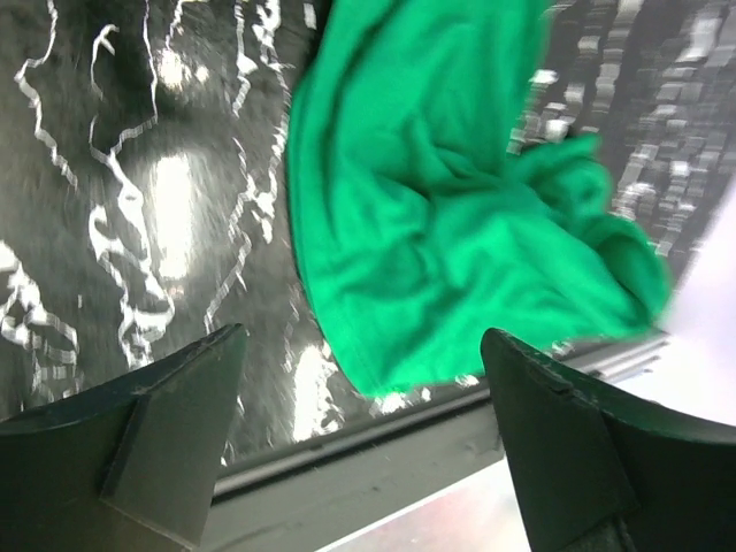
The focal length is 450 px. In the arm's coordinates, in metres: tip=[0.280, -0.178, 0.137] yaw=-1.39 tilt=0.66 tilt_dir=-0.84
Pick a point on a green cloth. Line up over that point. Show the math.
Green cloth: at (438, 236)
Spot straight below the gripper: (235, 214)
Error right in the image ≈ 0.112 m
Error up in the image ≈ -0.026 m
Image right, in the arm's axes = (cos(yaw), sin(yaw)) = (cos(-1.39), sin(-1.39)) = (0.180, -0.984)
Image up, in the arm's axes = (-sin(yaw), cos(yaw)) = (0.984, 0.180)
Move = error right × image right + error up × image up = 0.112 × (0.180, -0.984) + (-0.026) × (0.984, 0.180) = (-0.005, -0.115) m
Goal = tip + move = (0.280, -0.178) + (-0.005, -0.115) = (0.275, -0.293) m
Distance to move = √((-0.005)² + (-0.115)²) = 0.115 m
Lined up already (within 0.02 m)? 0.115 ≥ 0.02, so no
